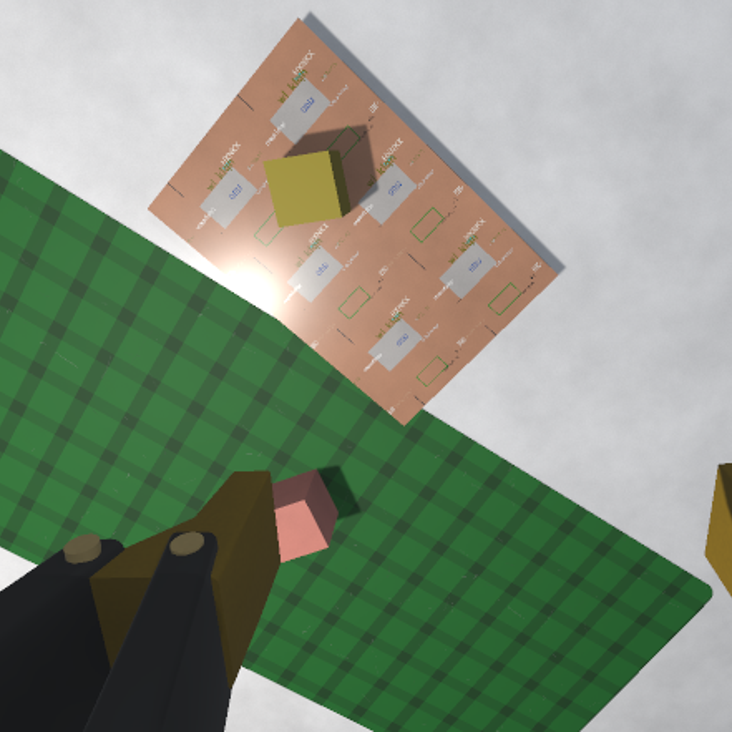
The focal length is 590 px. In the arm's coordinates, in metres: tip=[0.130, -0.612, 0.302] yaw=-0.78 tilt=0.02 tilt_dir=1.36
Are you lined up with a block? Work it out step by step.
Block: pixel (307, 188)
Going straight down, the gripper lands at: (458, 260)
Error right in the picture ≈ -0.083 m
Error up in the picture ≈ 0.046 m
Picture right, in the arm's axes = (cos(yaw), sin(yaw)) = (cos(-0.78), sin(-0.78)) = (0.711, -0.703)
Picture up, in the arm's axes = (-sin(yaw), cos(yaw)) = (0.703, 0.711)
Move = error right × picture right + error up × picture up = -0.083 × (0.711, -0.703) + 0.046 × (0.703, 0.711) = (-0.027, 0.091) m
Goal = tip + move = (0.130, -0.612) + (-0.027, 0.091) = (0.103, -0.521) m
Distance to move = √((-0.027)² + 0.091²) = 0.095 m
Lined up (within 0.02 m)? 0.095 ≥ 0.02, so no
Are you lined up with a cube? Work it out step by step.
Cube: pixel (302, 515)
Going straight down, the gripper lands at: (458, 260)
Error right in the picture ≈ -0.103 m
Error up in the picture ≈ -0.164 m
Picture right, in the arm's axes = (cos(yaw), sin(yaw)) = (cos(-0.78), sin(-0.78)) = (0.711, -0.703)
Picture up, in the arm's axes = (-sin(yaw), cos(yaw)) = (0.703, 0.711)
Move = error right × picture right + error up × picture up = -0.103 × (0.711, -0.703) + (-0.164) × (0.703, 0.711) = (-0.189, -0.044) m
Goal = tip + move = (0.130, -0.612) + (-0.189, -0.044) = (-0.059, -0.656) m
Distance to move = √((-0.189)² + (-0.044)²) = 0.194 m
Lined up (within 0.02 m)? 0.194 ≥ 0.02, so no
